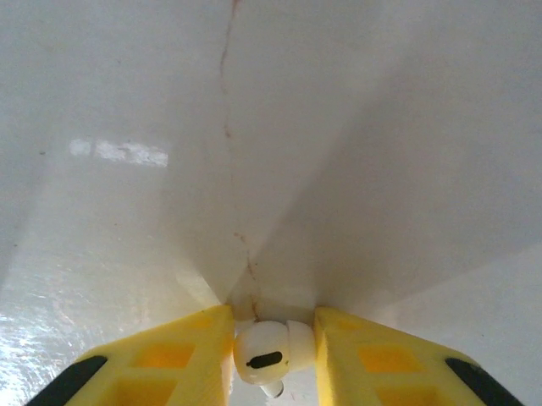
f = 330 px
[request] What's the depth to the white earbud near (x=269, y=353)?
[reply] 8.2 centimeters
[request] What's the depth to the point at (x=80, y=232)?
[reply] 7.7 centimeters
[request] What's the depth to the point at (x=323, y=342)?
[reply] 7.8 centimeters
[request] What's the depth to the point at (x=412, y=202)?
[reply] 7.0 centimeters
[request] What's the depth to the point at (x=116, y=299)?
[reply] 8.9 centimeters
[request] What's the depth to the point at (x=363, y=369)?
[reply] 6.0 centimeters
